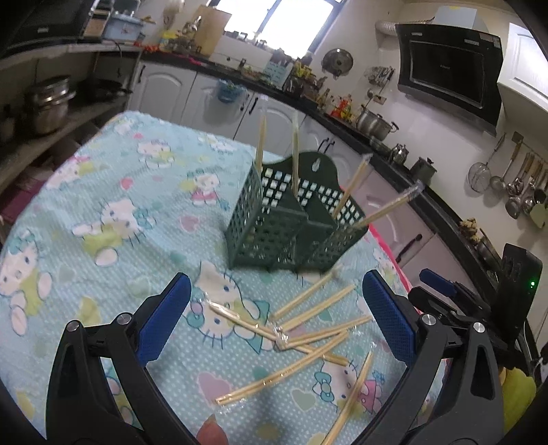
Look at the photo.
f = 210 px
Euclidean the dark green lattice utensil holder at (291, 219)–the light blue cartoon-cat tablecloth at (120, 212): 9 inches
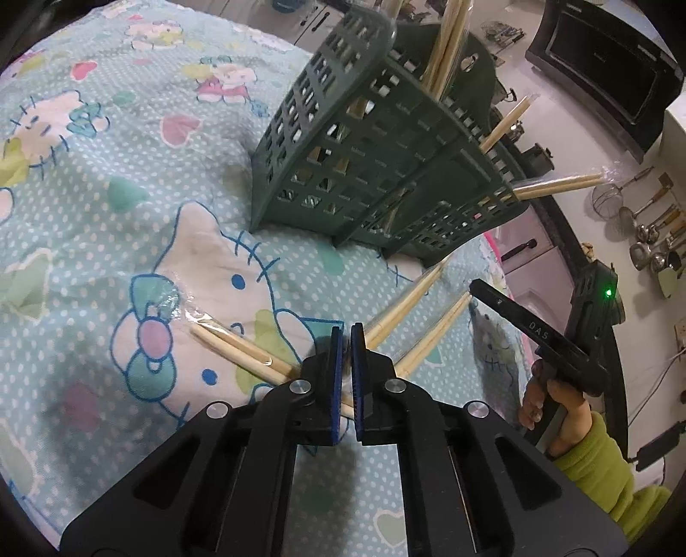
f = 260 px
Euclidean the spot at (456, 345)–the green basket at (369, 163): 7 inches
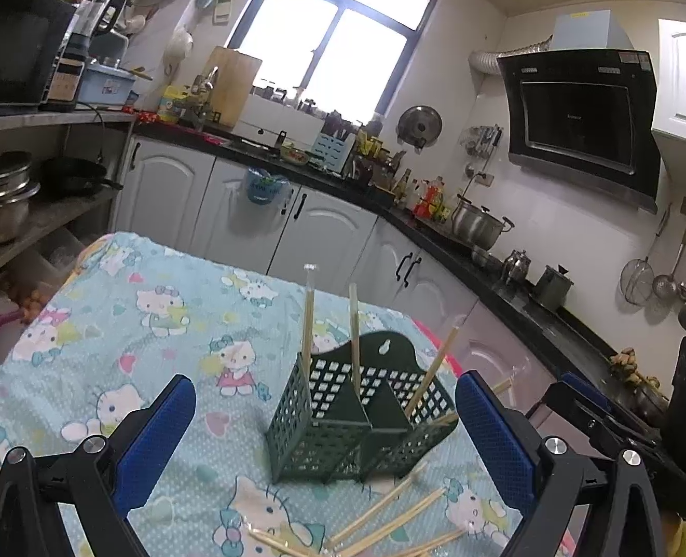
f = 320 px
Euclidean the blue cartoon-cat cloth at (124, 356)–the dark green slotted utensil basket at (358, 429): 11 inches
